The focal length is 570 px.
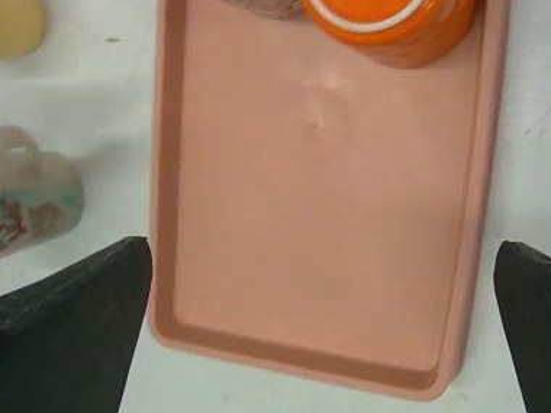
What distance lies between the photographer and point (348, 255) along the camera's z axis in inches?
15.38

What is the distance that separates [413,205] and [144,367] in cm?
27.4

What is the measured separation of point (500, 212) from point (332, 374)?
0.512 ft

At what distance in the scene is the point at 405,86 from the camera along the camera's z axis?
14.00 inches

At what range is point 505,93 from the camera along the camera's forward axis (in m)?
0.34

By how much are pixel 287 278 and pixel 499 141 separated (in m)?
0.17

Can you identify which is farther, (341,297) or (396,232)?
(341,297)

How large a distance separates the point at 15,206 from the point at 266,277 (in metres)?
0.19

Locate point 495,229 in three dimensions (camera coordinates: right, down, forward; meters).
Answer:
(0.142, 0.015, 0.357)

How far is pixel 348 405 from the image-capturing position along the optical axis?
42.1cm

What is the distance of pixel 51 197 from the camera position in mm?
461

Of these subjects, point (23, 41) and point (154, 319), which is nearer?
point (154, 319)

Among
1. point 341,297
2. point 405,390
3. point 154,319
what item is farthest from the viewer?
point 154,319

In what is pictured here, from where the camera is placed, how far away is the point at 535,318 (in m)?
0.12

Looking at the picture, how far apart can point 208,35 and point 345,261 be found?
0.614 feet

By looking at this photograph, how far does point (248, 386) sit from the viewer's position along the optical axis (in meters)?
0.46

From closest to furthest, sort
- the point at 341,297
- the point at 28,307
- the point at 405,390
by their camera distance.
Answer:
the point at 28,307
the point at 405,390
the point at 341,297

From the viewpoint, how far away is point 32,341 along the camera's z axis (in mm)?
95

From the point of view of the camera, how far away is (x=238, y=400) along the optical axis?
462 millimetres

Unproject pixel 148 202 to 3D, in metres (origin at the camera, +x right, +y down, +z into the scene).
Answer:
(-0.100, -0.004, 0.469)

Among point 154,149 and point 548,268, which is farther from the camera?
point 154,149

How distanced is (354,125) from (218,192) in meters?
0.12

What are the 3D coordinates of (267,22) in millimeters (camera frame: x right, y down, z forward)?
(-5, -126, 388)
